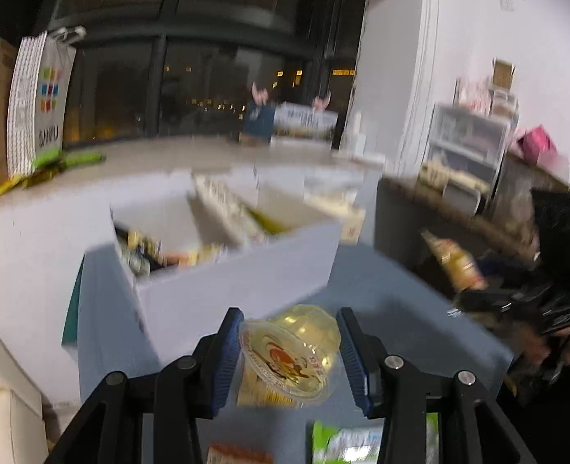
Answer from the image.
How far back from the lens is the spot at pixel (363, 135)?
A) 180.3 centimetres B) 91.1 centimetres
B
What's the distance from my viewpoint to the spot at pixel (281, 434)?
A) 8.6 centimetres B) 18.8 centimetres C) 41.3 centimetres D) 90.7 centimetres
B
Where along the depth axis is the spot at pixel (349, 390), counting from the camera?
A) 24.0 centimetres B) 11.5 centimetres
A
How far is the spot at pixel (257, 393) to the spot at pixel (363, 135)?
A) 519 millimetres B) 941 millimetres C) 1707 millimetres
B
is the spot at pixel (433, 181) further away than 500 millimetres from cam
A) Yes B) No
A
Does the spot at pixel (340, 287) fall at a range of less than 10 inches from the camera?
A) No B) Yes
A
